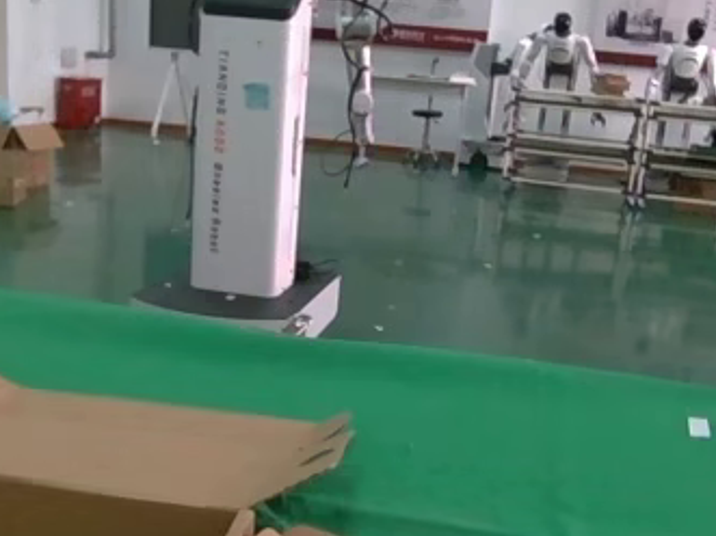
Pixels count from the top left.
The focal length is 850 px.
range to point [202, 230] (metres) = 2.63
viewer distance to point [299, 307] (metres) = 2.64
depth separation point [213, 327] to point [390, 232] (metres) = 3.89
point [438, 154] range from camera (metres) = 6.72
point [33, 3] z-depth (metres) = 6.55
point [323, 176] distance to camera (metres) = 6.01
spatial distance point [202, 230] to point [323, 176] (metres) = 3.42
